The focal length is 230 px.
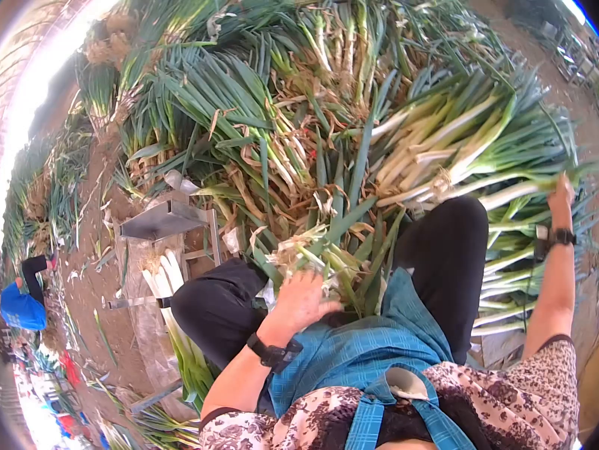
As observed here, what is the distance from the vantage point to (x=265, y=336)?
328mm

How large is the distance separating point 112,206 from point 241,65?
112.8 cm

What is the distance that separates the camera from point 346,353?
318mm

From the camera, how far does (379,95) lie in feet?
2.611

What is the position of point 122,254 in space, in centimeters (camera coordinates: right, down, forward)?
(-101.7, 16.2, 102.1)

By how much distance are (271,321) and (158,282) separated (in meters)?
0.508

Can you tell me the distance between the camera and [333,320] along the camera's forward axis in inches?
23.79

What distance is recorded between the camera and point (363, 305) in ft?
1.849

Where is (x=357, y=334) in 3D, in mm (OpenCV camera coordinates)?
(103, 195, 368)

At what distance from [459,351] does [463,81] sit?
2.774ft

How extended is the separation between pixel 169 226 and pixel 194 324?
49.1 cm

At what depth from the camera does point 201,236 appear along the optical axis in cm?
93.9

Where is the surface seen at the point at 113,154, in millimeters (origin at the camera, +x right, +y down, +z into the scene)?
(-1360, -523, 1215)

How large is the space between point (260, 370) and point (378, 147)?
740 mm

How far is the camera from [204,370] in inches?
21.93

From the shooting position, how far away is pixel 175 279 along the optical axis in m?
0.686

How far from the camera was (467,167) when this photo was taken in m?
0.521

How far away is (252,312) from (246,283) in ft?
0.361
